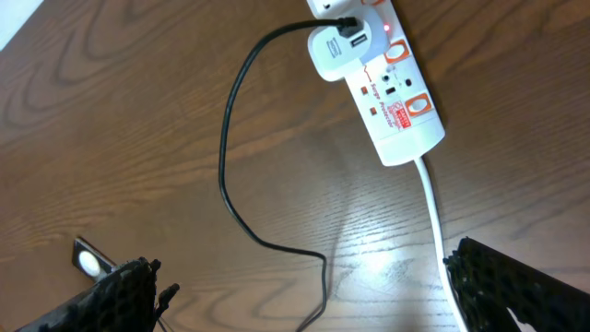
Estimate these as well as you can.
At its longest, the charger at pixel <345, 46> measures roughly 66 millimetres.
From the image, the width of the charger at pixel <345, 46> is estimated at 38 millimetres.
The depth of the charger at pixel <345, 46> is 259 millimetres.
